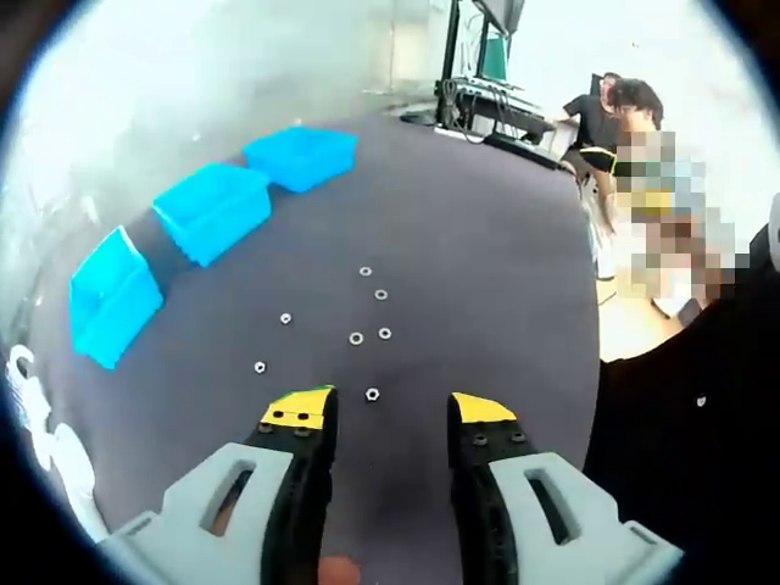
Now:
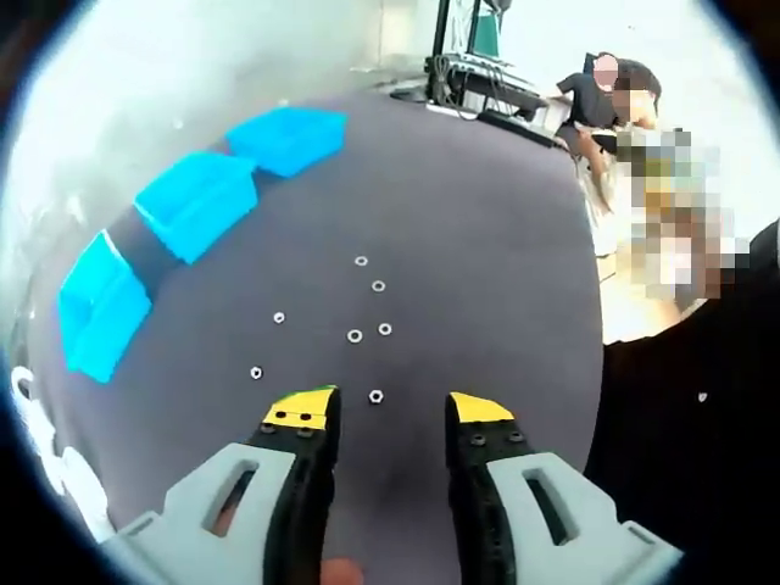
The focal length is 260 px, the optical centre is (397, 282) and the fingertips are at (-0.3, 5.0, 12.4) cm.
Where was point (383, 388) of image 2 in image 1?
[379, 386]
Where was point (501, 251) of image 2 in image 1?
[500, 265]
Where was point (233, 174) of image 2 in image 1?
[249, 186]
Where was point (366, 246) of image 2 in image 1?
[370, 258]
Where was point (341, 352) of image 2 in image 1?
[343, 353]
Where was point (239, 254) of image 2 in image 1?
[251, 260]
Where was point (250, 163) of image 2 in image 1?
[266, 177]
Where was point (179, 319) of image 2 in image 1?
[190, 317]
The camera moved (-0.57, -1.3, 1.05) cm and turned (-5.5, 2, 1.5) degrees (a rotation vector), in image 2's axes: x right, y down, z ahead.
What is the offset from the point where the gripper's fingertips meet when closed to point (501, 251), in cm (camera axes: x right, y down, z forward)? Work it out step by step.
Same point in image 1: (500, 265)
Lens distortion: too large to triangulate
Depth by eye ≈ 23.7 cm
Right of the camera ≈ 10.1 cm
Down from the camera ≈ -3.0 cm
From the fingertips = (right, down, depth) - fingertips = (10.1, -3.0, 23.7) - (-0.3, 5.0, 12.4) = (10.4, -8.0, 11.3) cm
Between the fingers? no
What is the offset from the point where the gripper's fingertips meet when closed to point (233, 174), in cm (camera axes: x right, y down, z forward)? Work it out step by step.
Same point in image 1: (249, 186)
Lens distortion: too large to triangulate
Depth by eye ≈ 20.7 cm
Right of the camera ≈ -16.5 cm
Down from the camera ≈ -10.8 cm
From the fingertips = (right, down, depth) - fingertips = (-16.5, -10.8, 20.7) - (-0.3, 5.0, 12.4) = (-16.2, -15.8, 8.3) cm
Between the fingers? no
